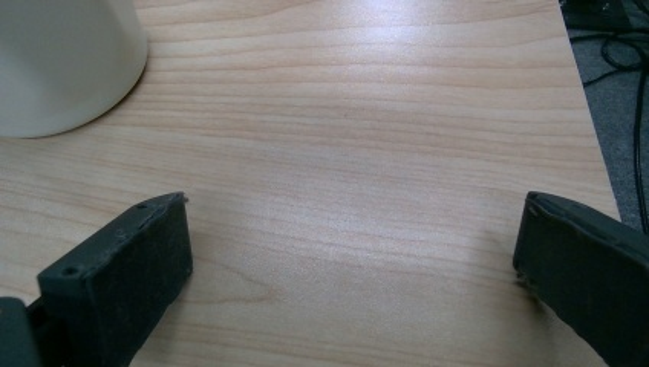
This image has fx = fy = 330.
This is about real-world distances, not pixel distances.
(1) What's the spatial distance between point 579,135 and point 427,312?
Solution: 8.3cm
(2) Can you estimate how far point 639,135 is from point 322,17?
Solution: 106.9cm
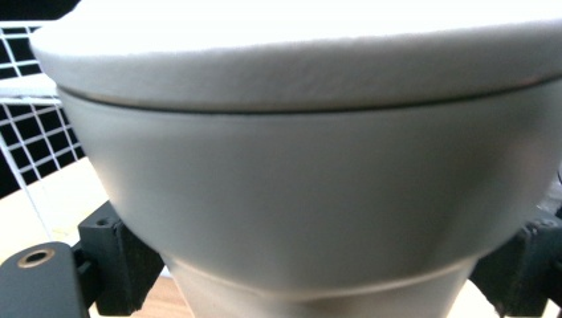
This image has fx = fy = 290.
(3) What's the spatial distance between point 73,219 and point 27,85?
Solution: 22.6cm
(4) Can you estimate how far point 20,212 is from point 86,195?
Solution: 8.9cm
